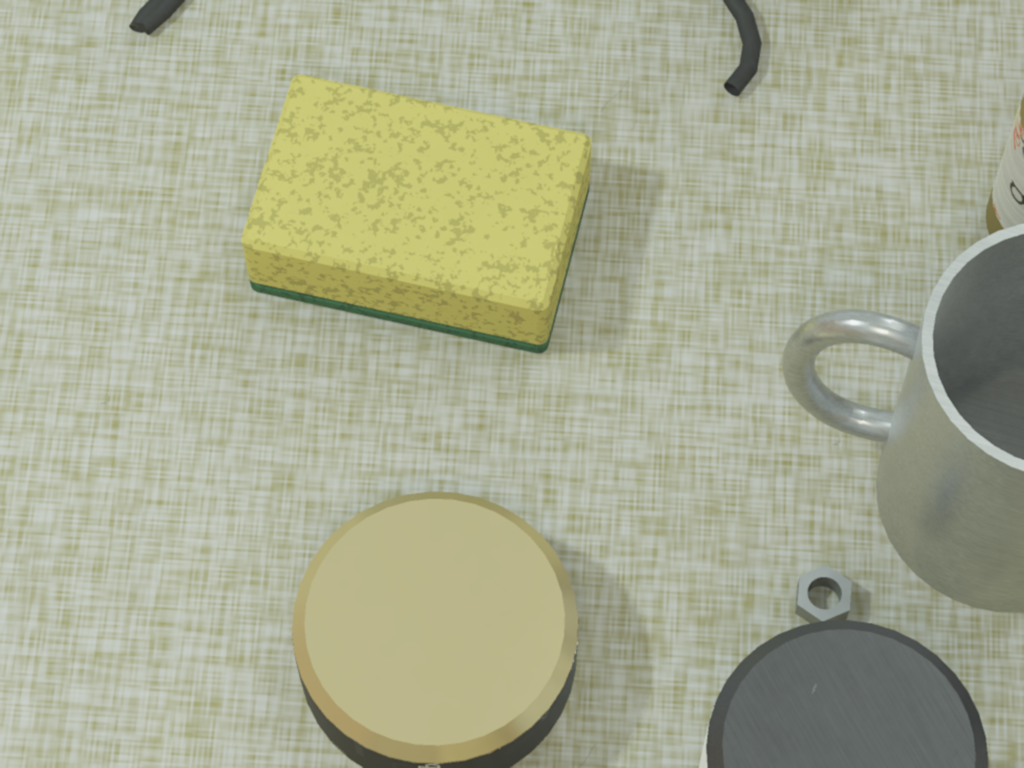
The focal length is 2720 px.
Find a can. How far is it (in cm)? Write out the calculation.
Pixel: (436, 635)
Opposite edges: (292, 629), (577, 629)
Span in pixels = 577 - 292 = 285 px
Physical span: about 8.4 cm
Depth = focal length * physical span / span in pixels = 2720 * 8.4 / 285 = 80.2 cm
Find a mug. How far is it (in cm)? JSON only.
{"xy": [927, 446], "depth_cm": 77.8}
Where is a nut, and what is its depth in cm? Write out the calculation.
Pixel: (828, 581)
Opposite edges: (797, 592), (850, 596)
Span in pixels = sqrt((850 - 797)^2 + (596 - 592)^2) = 53 px
Physical span: about 1.6 cm
Depth = focal length * physical span / span in pixels = 2720 * 1.6 / 53 = 82.1 cm
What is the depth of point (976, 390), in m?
0.868
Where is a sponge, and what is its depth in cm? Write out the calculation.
Pixel: (418, 213)
Opposite edges: (261, 178), (574, 246)
Span in pixels = sqrt((574 - 261)^2 + (246 - 178)^2) = 320 px
Physical span: about 10.2 cm
Depth = focal length * physical span / span in pixels = 2720 * 10.2 / 320 = 86.7 cm
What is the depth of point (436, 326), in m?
0.877
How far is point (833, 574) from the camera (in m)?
0.838
